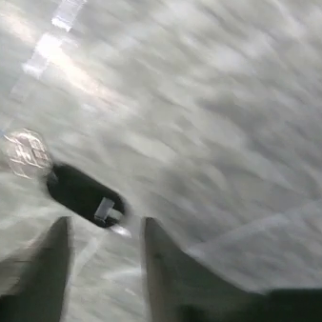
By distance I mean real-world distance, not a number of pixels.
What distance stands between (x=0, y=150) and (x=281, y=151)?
0.141 m

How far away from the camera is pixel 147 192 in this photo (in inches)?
7.35

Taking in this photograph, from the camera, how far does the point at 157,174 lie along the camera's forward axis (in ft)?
0.601

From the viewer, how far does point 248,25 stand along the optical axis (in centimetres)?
15.8

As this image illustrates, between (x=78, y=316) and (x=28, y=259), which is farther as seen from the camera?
(x=78, y=316)

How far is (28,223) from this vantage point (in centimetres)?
20.5

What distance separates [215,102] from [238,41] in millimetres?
26

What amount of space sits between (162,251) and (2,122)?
12.6 centimetres

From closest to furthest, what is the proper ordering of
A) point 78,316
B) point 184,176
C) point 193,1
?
point 193,1 → point 184,176 → point 78,316

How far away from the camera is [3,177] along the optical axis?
0.199 meters

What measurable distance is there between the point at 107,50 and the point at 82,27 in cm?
1.5

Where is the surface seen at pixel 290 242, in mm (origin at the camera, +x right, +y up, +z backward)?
(60, -39, -182)

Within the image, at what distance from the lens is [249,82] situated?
164 millimetres

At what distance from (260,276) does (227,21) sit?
0.396 feet

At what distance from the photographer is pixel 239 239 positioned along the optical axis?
0.609 feet

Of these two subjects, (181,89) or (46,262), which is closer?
(46,262)

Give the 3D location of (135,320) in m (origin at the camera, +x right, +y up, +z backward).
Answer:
(-0.015, -0.092, -0.211)

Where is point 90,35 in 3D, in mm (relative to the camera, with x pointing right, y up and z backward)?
(-32, 56, -169)

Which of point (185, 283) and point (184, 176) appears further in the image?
point (184, 176)

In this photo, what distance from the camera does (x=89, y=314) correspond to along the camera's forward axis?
21.6 centimetres

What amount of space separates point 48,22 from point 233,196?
0.118 metres

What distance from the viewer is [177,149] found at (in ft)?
0.583

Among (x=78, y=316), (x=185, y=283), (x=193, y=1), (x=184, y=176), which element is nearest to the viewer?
(x=185, y=283)
